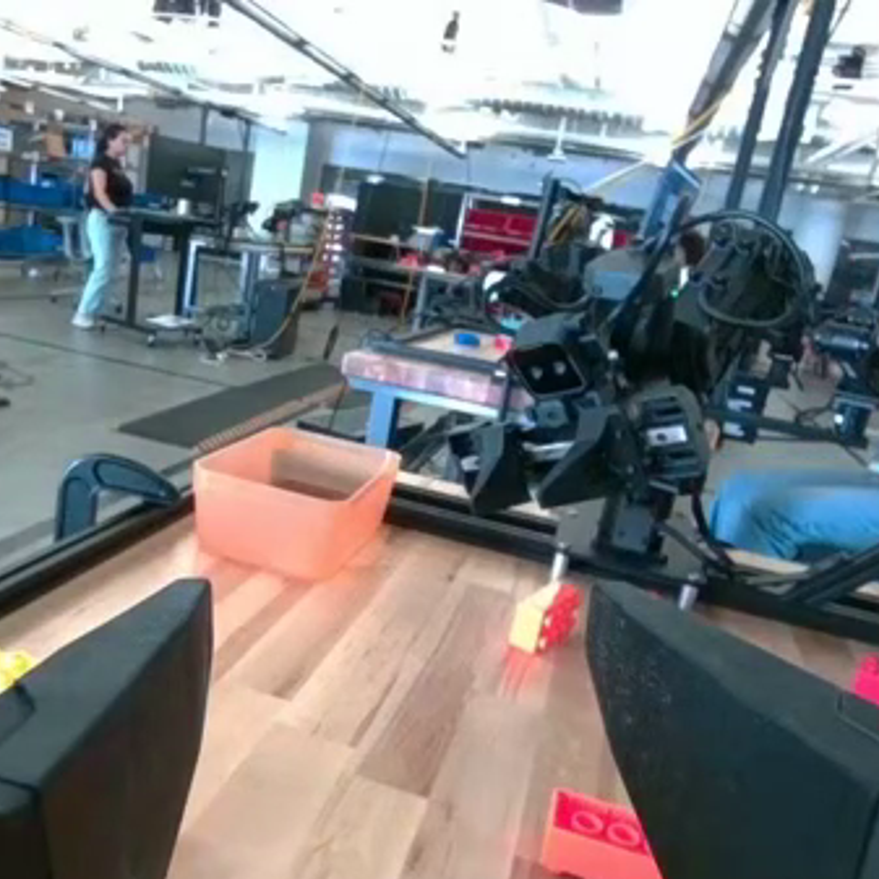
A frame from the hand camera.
| the block at (598,849) left/right of gripper | Right |
| the block at (598,849) height off gripper centerline, wrist view | Down by 22.0cm |
| the block at (598,849) depth (from camera) | 36.3cm |
